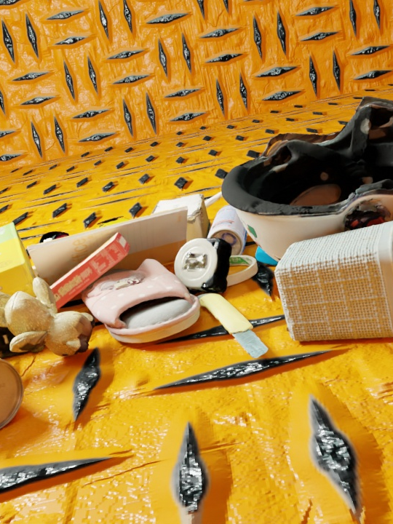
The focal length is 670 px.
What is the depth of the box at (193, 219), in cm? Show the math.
Edge pixels: (152, 213), (207, 213)
Physical span across the view ≈ 8.9 cm
Span in pixels = 207 - 152 = 55 px
Depth = focal length × physical span / span in pixels = 670 × 8.9 / 55 = 108.4 cm
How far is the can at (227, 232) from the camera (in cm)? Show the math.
Edge pixels: (213, 218), (246, 242)
Physical span across the view ≈ 5.7 cm
Span in pixels = √((246 - 213)² + (242 - 218)²) = 41 px
Depth = focal length × physical span / span in pixels = 670 × 5.7 / 41 = 93.1 cm
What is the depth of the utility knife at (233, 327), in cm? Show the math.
Edge pixels: (205, 293), (264, 353)
Physical span across the view ≈ 8.8 cm
Span in pixels = √((264 - 205)² + (353 - 293)²) = 84 px
Depth = focal length × physical span / span in pixels = 670 × 8.8 / 84 = 70.2 cm
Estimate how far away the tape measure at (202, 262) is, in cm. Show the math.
Edge pixels: (174, 265), (229, 265)
Physical span across the view ≈ 6.7 cm
Span in pixels = 229 - 174 = 55 px
Depth = focal length × physical span / span in pixels = 670 × 6.7 / 55 = 81.6 cm
